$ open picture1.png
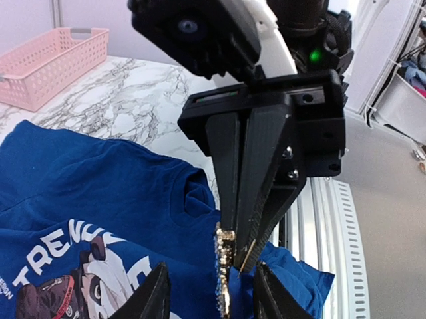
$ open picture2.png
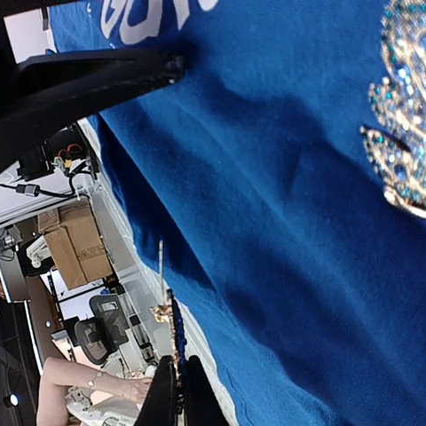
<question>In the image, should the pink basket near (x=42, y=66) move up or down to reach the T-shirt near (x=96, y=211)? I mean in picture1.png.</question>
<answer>down</answer>
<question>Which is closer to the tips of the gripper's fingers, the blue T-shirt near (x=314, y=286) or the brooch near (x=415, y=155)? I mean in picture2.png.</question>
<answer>the blue T-shirt</answer>
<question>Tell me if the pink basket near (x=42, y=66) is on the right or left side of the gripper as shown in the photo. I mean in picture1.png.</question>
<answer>left</answer>
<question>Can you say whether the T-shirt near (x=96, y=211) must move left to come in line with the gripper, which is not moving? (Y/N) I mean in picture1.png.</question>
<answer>N</answer>
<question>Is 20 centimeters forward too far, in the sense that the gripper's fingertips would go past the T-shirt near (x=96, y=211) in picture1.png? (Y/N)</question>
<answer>Y</answer>
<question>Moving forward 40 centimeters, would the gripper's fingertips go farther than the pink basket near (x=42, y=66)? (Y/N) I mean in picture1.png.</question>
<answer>Y</answer>
